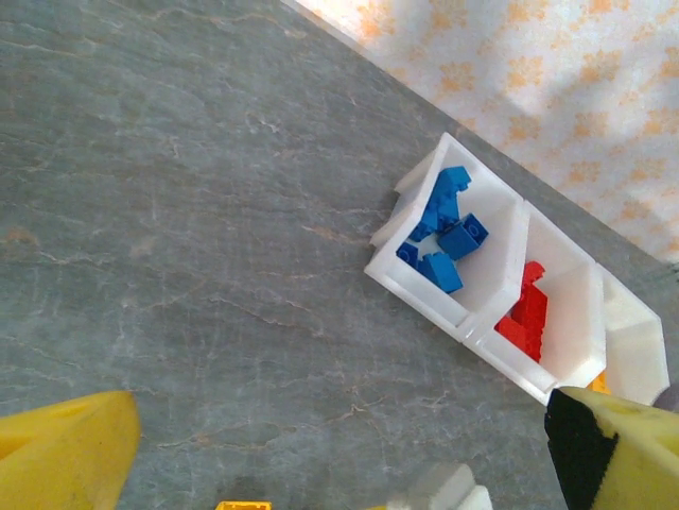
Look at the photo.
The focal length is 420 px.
Query: Tell me the distance from the camera to the tray seen at (424, 303). Report lengths in centimetres. Digits only.
Result: 38.6
Query: is the camera less than 70cm away from the point at (139, 173)
Result: Yes.
Query: What's the distance from my viewpoint to the point at (234, 160) in centimetres? Digits only.
Result: 39.0
Query: What is the distance between the tray seen at (424, 303) and the point at (87, 71), measured point to point in centimetres? Digits only.
Result: 35.8
Query: Check whether the distance from the camera to the point at (87, 71) exceeds 50cm.
Result: No.
Query: Estimate depth: the point at (143, 402). Report lengths in centimetres. Digits only.
Result: 27.0
Query: camera to the point at (527, 330) distance pls
Report lengths in centimetres. Digits only.
Result: 45.8
